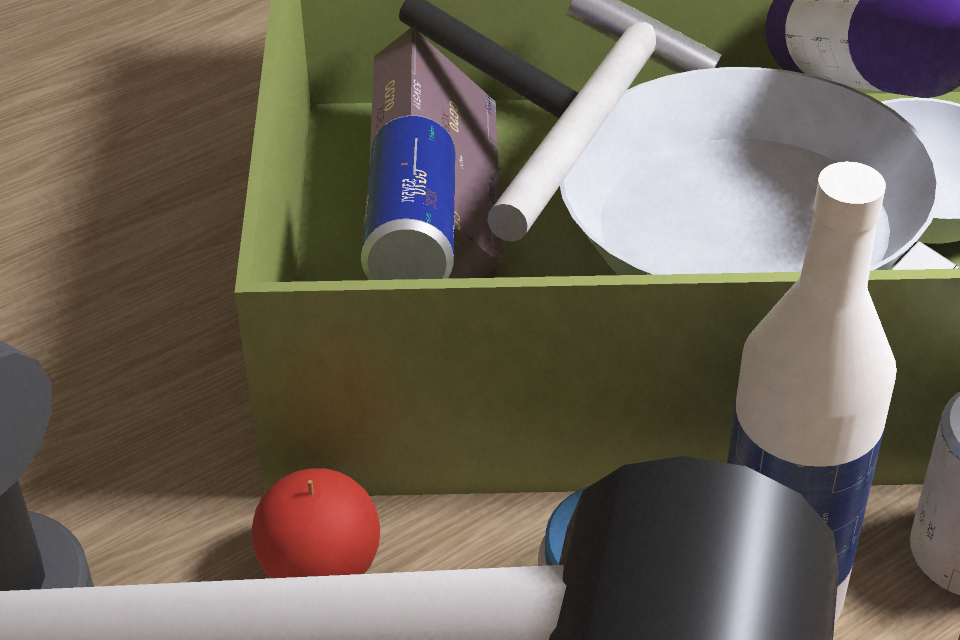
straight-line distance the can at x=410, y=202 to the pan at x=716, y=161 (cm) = 27.6
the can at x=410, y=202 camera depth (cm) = 97.6
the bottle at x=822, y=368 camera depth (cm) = 81.6
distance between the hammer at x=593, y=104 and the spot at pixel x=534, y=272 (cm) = 13.7
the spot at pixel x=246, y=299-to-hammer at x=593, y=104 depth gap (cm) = 17.3
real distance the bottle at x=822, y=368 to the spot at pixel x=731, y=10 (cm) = 51.4
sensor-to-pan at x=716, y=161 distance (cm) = 116.1
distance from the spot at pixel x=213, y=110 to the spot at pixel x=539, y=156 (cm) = 37.7
